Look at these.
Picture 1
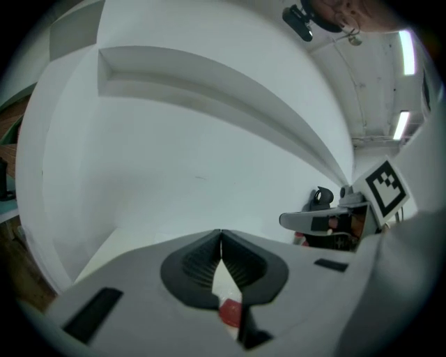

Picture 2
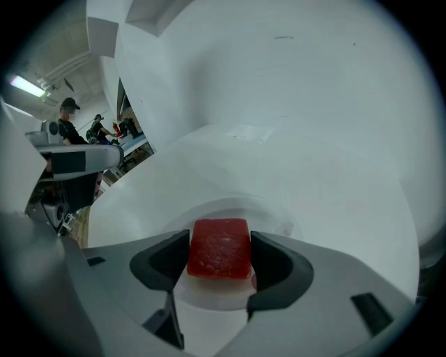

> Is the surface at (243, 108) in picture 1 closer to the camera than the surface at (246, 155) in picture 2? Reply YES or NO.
NO
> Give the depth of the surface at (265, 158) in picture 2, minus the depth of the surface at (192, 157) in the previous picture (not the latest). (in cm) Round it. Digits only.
-21
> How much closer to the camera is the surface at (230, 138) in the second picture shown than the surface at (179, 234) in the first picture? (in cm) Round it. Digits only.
11
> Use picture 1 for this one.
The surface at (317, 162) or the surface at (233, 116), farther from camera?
surface at (317, 162)
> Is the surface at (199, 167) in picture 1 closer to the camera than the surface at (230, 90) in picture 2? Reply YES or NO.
NO
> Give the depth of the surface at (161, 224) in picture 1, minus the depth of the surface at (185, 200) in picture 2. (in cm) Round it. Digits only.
21
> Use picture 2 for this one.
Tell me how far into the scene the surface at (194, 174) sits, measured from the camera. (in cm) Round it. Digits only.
24
